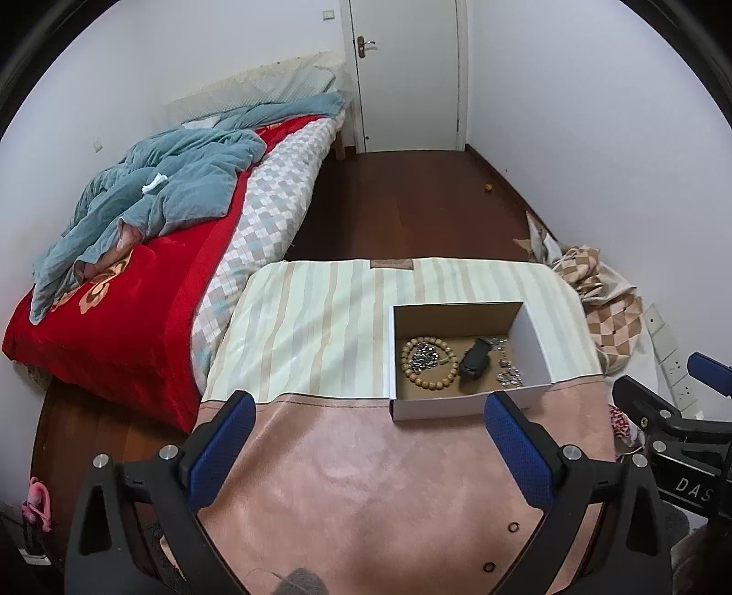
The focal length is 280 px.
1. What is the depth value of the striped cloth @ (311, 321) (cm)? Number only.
41.0
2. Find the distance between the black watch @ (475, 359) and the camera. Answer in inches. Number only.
11.6
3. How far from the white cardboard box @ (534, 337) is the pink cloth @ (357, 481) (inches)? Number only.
10.4
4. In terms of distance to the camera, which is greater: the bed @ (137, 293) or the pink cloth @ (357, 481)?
bed
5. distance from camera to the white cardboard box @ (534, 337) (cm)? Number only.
29.3
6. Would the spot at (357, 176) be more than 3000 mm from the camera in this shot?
no
